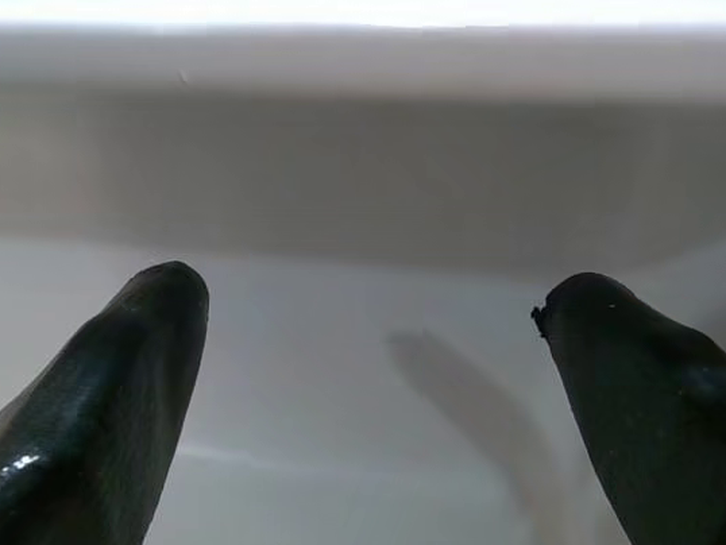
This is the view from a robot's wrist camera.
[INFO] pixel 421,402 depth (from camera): 181 millimeters.
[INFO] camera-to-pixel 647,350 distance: 73 millimeters.
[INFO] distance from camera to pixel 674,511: 69 millimeters.
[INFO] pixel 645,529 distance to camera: 74 millimeters.
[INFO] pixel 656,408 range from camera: 70 millimeters.
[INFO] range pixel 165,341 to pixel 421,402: 122 millimeters.
